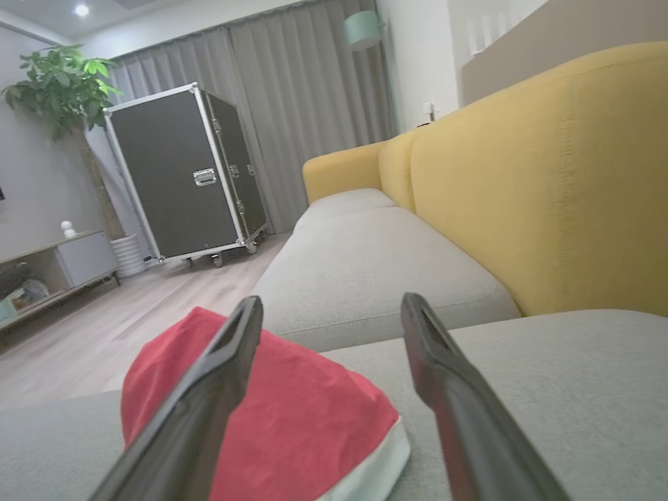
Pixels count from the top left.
<question>Which one is closer to the lens, the long sofa at (369, 271) or the leafy potted plant at (66, 88), in this image?
A. the leafy potted plant
B. the long sofa</question>
<answer>B</answer>
<question>Which one is closer to the lens, point (537, 100) or point (213, 275), in this image?
A. point (537, 100)
B. point (213, 275)</question>
<answer>A</answer>
<question>Which one is closer to the lens, point (180, 343) or point (74, 64), in this image?
A. point (74, 64)
B. point (180, 343)</question>
<answer>B</answer>
<question>Which one is closer to the lens, point (651, 236) or the mint pendant lamp at (362, 29), in this image?
A. point (651, 236)
B. the mint pendant lamp at (362, 29)</question>
<answer>A</answer>
<question>Which one is closer to the lens, the wheeled black flight case at (180, 175) or point (134, 17), in this image?
A. point (134, 17)
B. the wheeled black flight case at (180, 175)</question>
<answer>B</answer>
